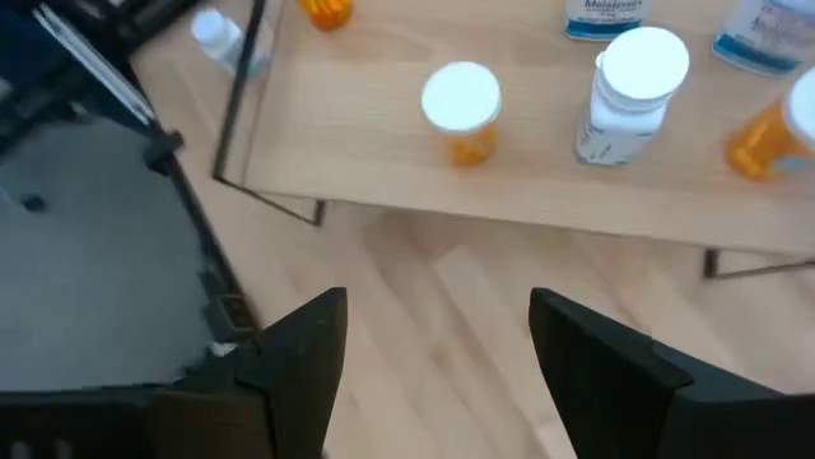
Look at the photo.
Which of the two, the white cap at (462, 88) or the blue-labelled white bottle at (765, 40), is closer to the fingers of the gripper? Pretty sure it's the white cap.
